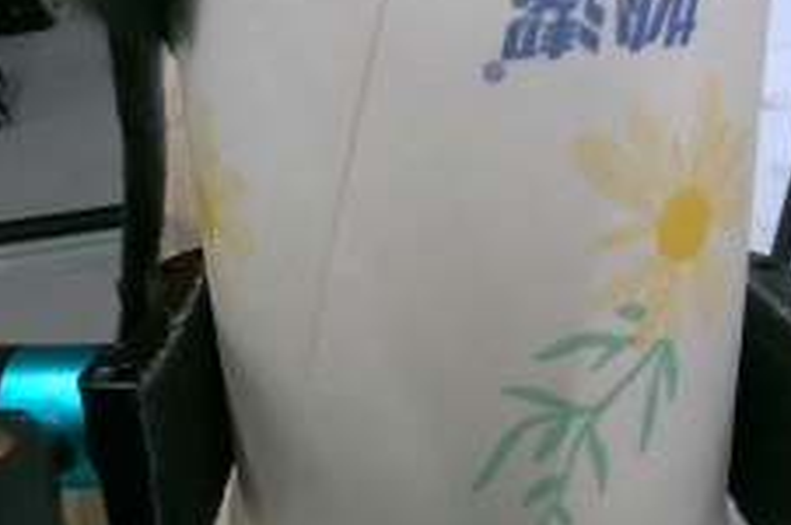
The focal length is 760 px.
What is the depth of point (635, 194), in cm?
6.9
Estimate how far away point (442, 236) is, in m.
0.07
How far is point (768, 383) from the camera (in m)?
0.09
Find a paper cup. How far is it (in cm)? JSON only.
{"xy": [470, 85], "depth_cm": 6.3}
